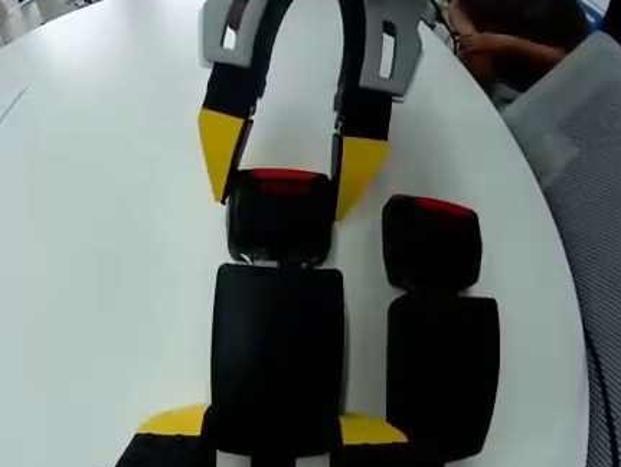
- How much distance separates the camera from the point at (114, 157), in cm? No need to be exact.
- Maybe 17 cm.
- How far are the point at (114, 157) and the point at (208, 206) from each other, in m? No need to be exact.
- That's roughly 0.08 m.
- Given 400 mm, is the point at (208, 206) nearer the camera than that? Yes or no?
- Yes.
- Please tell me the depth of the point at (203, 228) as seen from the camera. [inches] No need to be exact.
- Close to 6 in.
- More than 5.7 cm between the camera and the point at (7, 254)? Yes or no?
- Yes.
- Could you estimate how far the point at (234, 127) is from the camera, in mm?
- It's 133 mm away.
